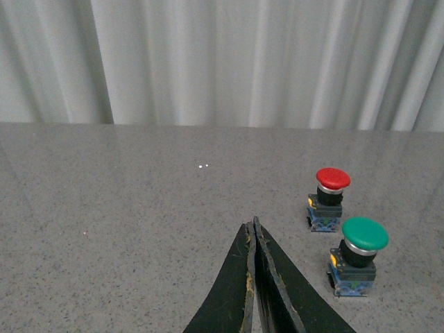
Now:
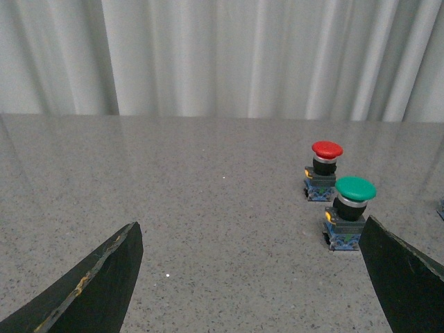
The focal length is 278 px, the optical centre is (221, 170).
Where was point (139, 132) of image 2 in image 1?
[134, 144]
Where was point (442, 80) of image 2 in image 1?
out of view
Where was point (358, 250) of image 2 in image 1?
[366, 296]
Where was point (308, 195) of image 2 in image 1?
[311, 225]
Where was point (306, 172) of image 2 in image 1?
[310, 201]
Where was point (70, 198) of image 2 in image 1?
[55, 227]
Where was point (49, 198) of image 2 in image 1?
[33, 227]
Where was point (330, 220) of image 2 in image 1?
[336, 266]
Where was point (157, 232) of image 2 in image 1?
[147, 272]
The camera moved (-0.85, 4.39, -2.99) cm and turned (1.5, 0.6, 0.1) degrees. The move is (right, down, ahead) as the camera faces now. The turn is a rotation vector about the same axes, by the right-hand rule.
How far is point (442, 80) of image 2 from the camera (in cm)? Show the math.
In image 1: out of view, so can't triangulate
Estimated depth ≈ 61.9 cm
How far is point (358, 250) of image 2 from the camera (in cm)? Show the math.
In image 1: (366, 296)
Lens distortion: small
Without the rotation = (366, 296) rotated by (-1.5, -0.6, -0.1) degrees = (364, 304)
Disparity in y = 304 - 250 = 54 px
Pixels from centre = 304 - 170 = 134 px
Depth = (focal length × move down - pixels from centre × move ahead) / disparity = (278 × 4.39 - 134 × (-2.99)) / 54 = (1220.42 - (-400.66)) / 54 = 1621.08 / 54 = 30.0 cm
